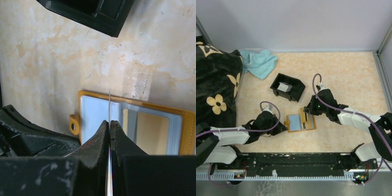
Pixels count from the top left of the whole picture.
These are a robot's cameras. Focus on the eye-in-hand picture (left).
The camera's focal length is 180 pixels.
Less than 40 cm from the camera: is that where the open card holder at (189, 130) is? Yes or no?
yes

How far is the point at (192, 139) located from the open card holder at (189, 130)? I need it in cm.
It's about 0.9 cm.

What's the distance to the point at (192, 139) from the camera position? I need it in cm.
Roughly 15.9 cm.

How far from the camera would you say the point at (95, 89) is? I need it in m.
Looks like 0.240 m.

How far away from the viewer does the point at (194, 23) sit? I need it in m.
Looks like 0.146 m.

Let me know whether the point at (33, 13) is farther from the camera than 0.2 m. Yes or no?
yes

